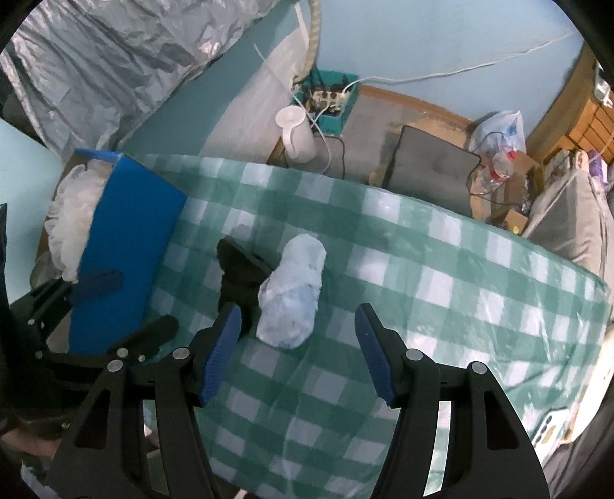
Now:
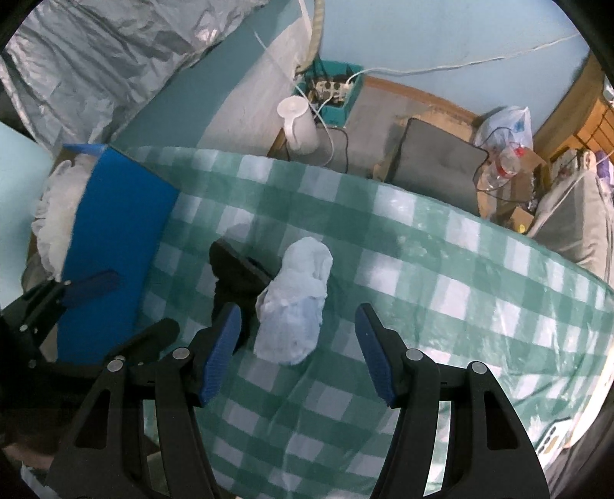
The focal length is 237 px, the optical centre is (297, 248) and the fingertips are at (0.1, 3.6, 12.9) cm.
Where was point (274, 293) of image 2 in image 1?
[275, 282]
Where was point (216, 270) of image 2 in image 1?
[223, 264]
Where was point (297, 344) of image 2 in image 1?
[295, 323]
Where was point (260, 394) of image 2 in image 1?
[261, 380]
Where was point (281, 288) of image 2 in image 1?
[281, 278]
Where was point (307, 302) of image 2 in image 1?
[304, 288]
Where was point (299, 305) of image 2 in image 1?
[296, 290]
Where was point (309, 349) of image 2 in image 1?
[306, 331]
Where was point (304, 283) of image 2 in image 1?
[301, 273]
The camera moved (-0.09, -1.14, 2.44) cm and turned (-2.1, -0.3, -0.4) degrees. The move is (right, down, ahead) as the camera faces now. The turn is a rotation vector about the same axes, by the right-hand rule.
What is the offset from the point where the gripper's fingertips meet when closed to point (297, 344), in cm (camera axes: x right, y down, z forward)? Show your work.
Same point in image 1: (295, 323)
Lens distortion: too large to triangulate
Estimated depth ≈ 13.7 cm
Right of the camera ≈ 0.0 cm
Down from the camera ≈ 5.9 cm
From the fingertips = (right, down, depth) - fingertips = (0.0, 5.9, 13.7) - (0.1, 3.6, 12.9) = (-0.1, 2.3, 0.8) cm
If I closed now, would that point be between the fingertips? no
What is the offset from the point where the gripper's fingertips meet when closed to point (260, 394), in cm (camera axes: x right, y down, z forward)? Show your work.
Same point in image 1: (261, 380)
Lens distortion: too large to triangulate
Estimated depth ≈ 18.3 cm
Right of the camera ≈ -3.3 cm
Down from the camera ≈ 13.2 cm
From the fingertips = (right, down, depth) - fingertips = (-3.3, 13.2, 18.3) - (0.1, 3.6, 12.9) = (-3.4, 9.6, 5.4) cm
If I closed now, would that point be between the fingertips? no
